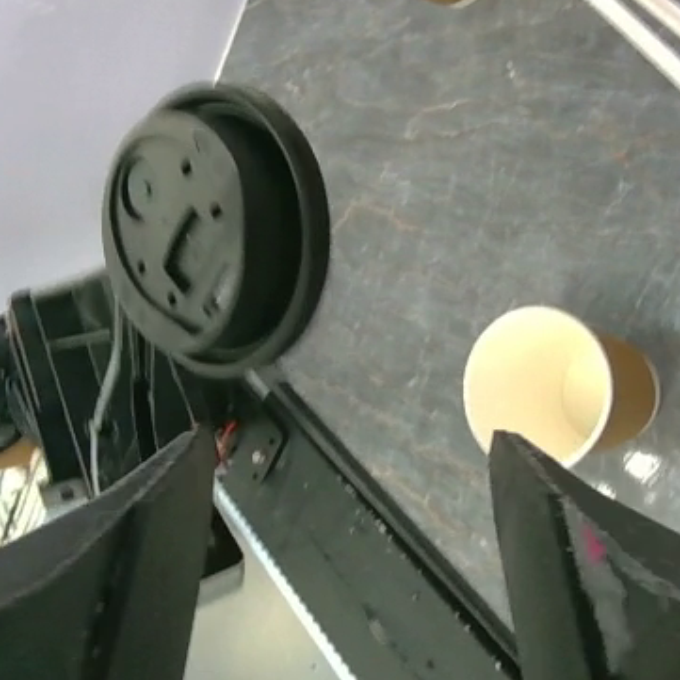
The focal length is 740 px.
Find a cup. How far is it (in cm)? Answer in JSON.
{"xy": [556, 383], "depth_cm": 46.3}
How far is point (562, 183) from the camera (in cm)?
48.8
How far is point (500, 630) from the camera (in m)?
0.502
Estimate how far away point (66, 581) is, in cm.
7.7
